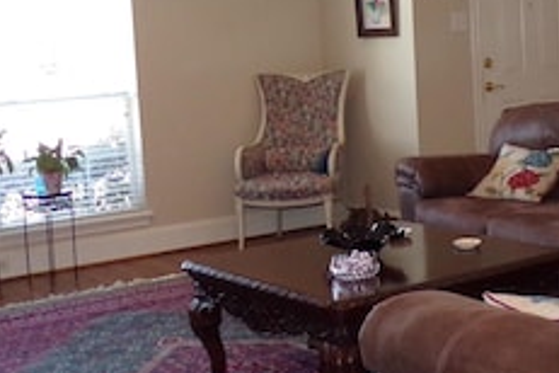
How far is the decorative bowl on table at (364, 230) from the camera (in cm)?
314.0
